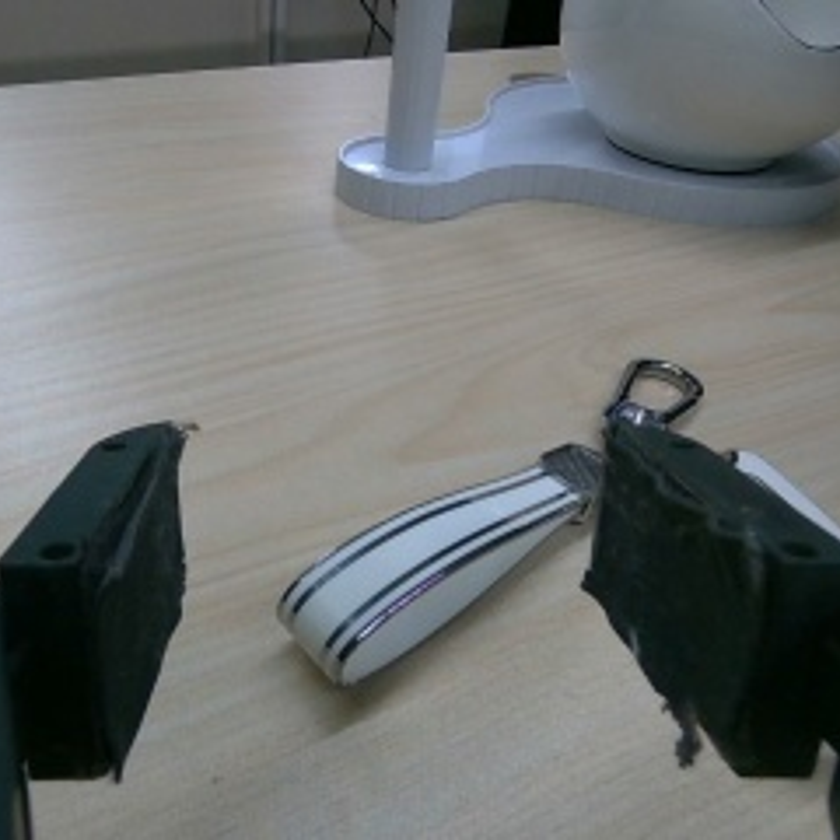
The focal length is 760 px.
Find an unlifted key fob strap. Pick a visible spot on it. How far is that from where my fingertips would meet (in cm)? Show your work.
Where the fingertips would meet: pixel (393, 470), depth ≈ 11.4 cm
Unlifted key fob strap: pixel (446, 561), depth ≈ 14.7 cm
Forward = object depth - fingertip depth = 14.7 - 11.4 = 3.3 cm
Right of the fingertips ≈ 1.3 cm
Down from the fingertips ≈ 2.0 cm
Straight-line distance = sqrt(forward^2 + right^2 + down^2) = sqrt(3.3^2 + 1.3^2 + 2.0^2) = 4.1 cm
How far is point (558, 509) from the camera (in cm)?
16.7
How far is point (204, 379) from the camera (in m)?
0.213
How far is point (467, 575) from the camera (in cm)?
15.1
